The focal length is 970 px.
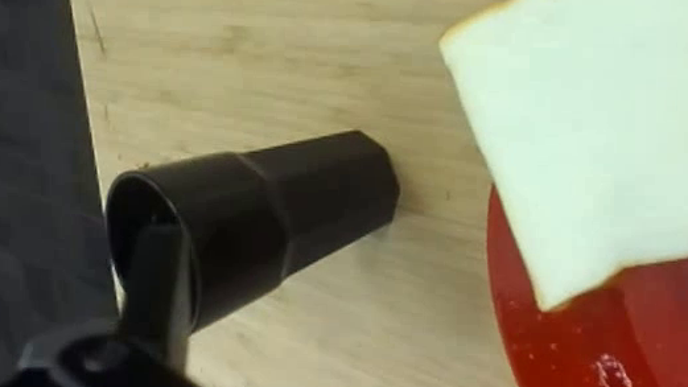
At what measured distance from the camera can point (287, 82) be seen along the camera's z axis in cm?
51.2

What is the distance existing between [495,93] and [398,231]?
6.43 inches

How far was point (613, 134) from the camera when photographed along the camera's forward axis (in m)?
0.316

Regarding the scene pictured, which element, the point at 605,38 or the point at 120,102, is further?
the point at 120,102

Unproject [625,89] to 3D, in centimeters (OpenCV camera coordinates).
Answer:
(8.7, -3.3, 30.7)

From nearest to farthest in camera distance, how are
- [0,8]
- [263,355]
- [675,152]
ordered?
1. [675,152]
2. [263,355]
3. [0,8]

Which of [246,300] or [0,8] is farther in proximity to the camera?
[0,8]

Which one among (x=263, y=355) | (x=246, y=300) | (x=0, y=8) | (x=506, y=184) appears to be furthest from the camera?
(x=0, y=8)

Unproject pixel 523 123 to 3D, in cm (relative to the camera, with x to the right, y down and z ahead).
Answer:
(6.2, -2.5, 34.2)

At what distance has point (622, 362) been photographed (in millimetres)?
414

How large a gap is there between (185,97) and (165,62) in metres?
0.026

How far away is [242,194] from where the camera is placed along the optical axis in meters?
0.435

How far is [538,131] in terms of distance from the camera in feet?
1.110

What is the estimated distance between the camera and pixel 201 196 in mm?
421

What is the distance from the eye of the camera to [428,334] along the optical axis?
1.666 feet

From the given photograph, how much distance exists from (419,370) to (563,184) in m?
0.213

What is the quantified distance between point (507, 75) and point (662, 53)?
5.9cm

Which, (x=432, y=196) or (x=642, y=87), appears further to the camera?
(x=432, y=196)

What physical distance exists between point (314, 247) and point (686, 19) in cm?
22.6

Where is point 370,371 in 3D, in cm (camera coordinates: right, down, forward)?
(1.4, 10.1, 55.6)

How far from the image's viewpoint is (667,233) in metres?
0.313

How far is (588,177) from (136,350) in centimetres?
23.7

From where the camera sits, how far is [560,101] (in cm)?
32.7
